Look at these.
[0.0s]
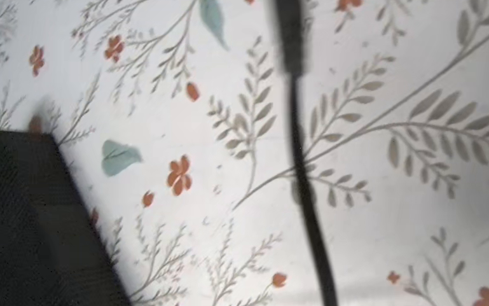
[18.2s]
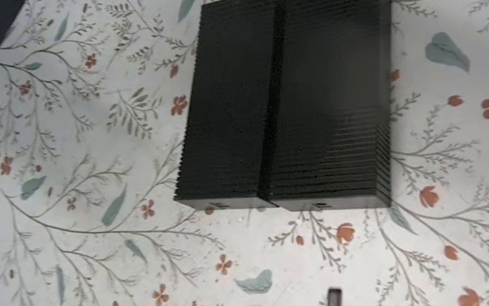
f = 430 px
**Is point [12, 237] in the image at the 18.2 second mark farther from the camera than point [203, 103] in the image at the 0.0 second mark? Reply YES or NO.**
YES.

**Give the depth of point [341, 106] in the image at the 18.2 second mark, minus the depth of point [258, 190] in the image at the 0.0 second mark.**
6.6 centimetres.

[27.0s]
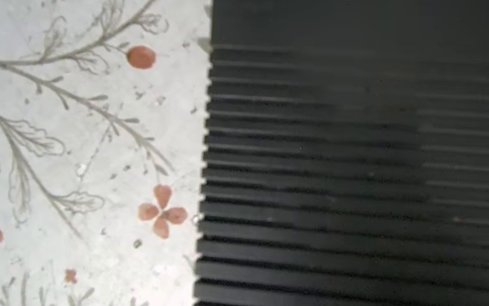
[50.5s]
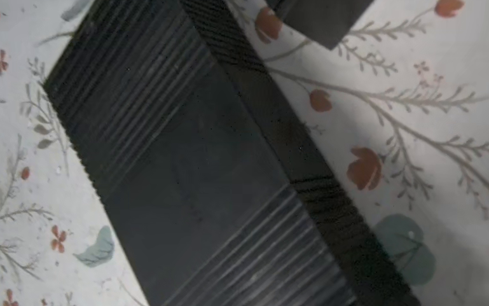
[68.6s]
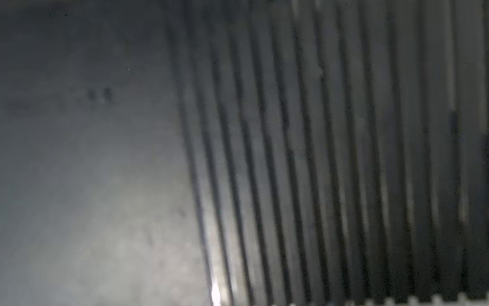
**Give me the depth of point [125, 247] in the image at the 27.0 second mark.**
Approx. 12.4 centimetres.

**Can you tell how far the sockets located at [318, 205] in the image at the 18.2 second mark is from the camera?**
Approx. 24.9 centimetres.

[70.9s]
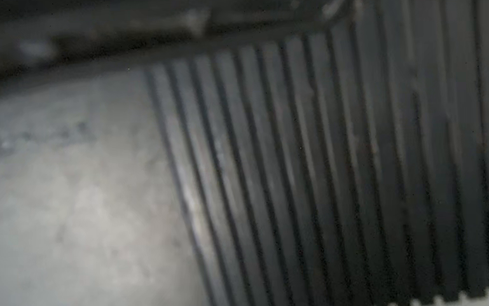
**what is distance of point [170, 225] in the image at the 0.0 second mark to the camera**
Approx. 21.0 centimetres.

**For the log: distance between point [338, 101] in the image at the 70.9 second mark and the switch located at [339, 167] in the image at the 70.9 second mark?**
Approx. 0.8 centimetres.

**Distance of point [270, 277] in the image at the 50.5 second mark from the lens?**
Approx. 11.1 centimetres.

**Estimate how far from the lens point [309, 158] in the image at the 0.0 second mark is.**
Approx. 16.3 centimetres.

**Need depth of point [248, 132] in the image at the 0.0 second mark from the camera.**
Approx. 18.3 centimetres.

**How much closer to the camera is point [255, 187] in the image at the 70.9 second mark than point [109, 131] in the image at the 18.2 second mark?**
33.9 centimetres.

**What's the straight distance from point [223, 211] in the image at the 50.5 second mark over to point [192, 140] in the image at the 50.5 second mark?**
Approx. 2.2 centimetres.

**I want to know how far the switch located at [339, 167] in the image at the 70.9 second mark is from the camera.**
Approx. 5.4 centimetres.

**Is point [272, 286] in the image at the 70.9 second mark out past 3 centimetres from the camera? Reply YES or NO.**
YES.

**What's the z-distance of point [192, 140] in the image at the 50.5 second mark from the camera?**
Approx. 12.9 centimetres.

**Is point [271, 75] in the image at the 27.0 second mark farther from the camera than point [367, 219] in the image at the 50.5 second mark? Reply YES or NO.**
NO.

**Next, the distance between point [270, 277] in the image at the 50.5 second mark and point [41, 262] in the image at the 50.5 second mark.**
Approx. 15.5 centimetres.

